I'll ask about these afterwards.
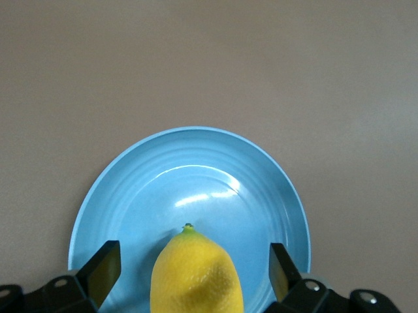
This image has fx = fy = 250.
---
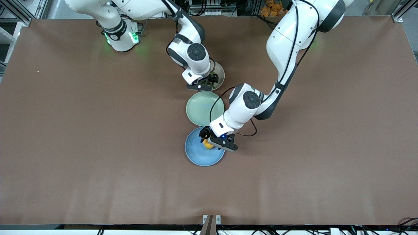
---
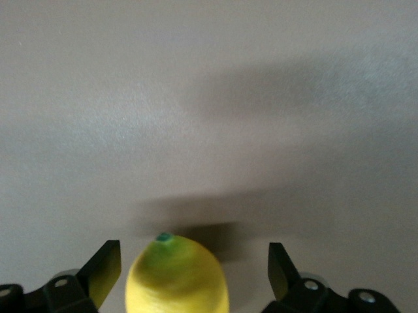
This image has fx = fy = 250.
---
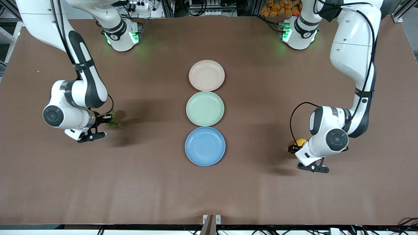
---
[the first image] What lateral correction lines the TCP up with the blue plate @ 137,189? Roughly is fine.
left 50 mm
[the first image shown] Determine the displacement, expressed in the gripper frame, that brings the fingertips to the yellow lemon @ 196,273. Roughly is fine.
right 2 mm / down 4 mm / back 17 mm
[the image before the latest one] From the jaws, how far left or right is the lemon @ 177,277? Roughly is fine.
left 6 mm
